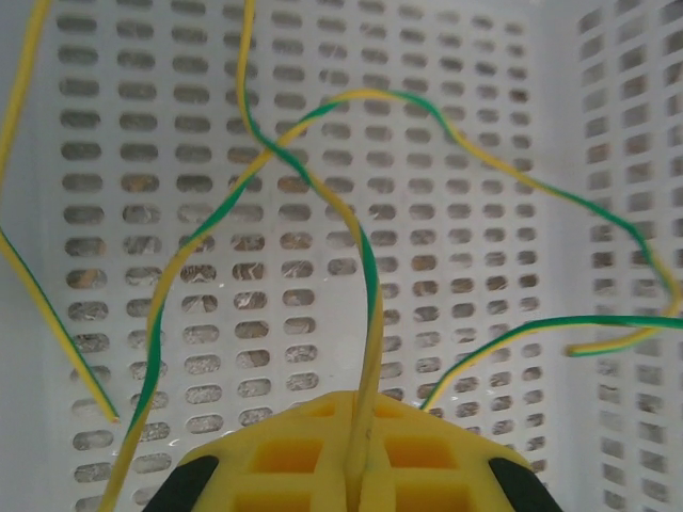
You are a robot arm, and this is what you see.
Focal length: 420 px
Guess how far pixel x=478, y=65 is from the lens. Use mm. Looks like 160 mm.
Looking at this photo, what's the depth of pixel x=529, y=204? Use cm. It's 16.6 cm away.
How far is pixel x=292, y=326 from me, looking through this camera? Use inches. I'd estimate 5.5 in.
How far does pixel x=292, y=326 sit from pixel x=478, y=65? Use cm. About 12.1 cm.
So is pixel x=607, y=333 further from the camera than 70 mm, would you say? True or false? True
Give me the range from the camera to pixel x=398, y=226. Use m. Pixel x=398, y=226 sits about 0.150 m away.
